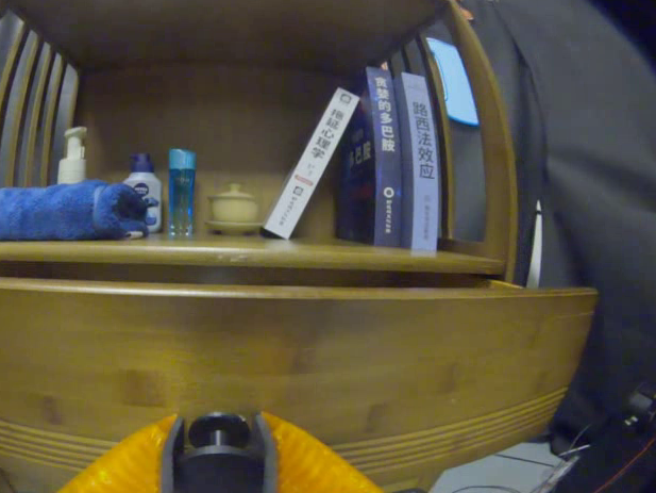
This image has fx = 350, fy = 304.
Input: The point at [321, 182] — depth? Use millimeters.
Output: Close to 617 mm.
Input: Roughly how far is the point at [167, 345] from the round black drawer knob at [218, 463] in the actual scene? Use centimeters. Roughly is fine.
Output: Estimated: 6 cm.
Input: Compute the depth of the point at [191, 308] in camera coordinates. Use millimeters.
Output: Roughly 128 mm from the viewpoint.
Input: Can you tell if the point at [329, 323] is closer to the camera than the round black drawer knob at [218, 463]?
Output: no
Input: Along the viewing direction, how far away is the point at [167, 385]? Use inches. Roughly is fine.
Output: Estimated at 5 in.
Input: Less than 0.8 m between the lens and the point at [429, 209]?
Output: yes
